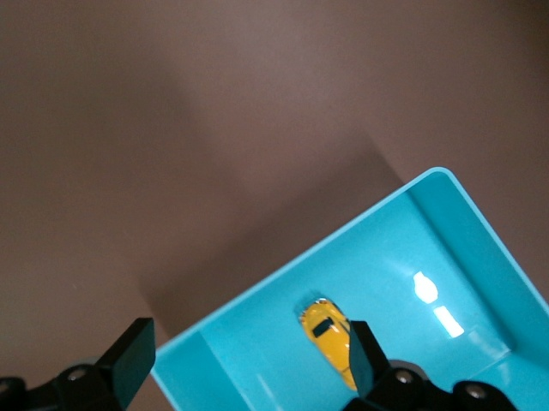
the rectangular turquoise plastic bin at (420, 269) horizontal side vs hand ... Right.
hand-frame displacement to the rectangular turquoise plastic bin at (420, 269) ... Right: 175 millimeters, down: 34 millimeters, forward: 203 millimeters.
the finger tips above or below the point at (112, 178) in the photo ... Below.
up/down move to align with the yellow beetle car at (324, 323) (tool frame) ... Down: 86 millimeters.
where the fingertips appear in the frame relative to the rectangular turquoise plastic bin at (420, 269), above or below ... Below.
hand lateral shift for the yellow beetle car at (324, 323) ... Right: 64 millimeters.
